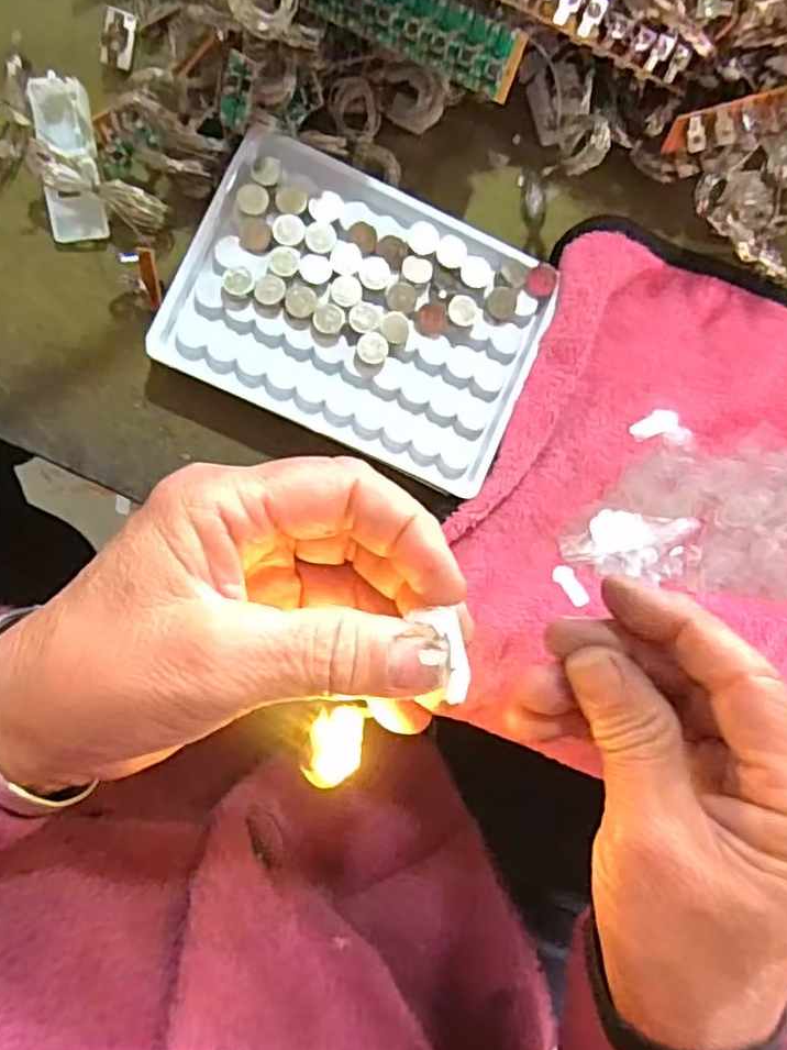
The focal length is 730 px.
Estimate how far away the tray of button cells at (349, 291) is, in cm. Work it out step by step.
Opposite edges: (190, 242), (521, 390)
True span ≈ 13.4 cm
Span in pixels = √((521 - 190)² + (390 - 242)²) = 363 px
Depth = focal length · true span / span in pixels = 730 · 13.4 / 363 = 26.9 cm
